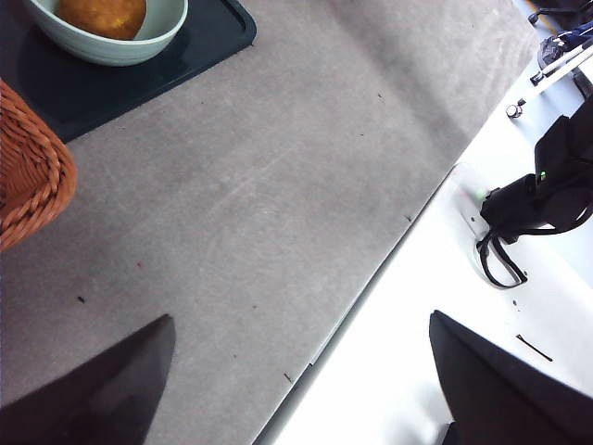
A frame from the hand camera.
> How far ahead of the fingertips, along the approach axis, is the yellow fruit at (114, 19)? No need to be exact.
Approximately 25 centimeters
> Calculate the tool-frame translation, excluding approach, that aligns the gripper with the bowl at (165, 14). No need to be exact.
Left by 12 centimeters, up by 11 centimeters
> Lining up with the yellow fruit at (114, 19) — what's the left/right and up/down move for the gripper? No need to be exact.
Left by 14 centimeters, up by 10 centimeters
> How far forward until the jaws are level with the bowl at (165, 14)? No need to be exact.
Approximately 29 centimeters
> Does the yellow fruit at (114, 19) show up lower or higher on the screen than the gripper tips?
Higher
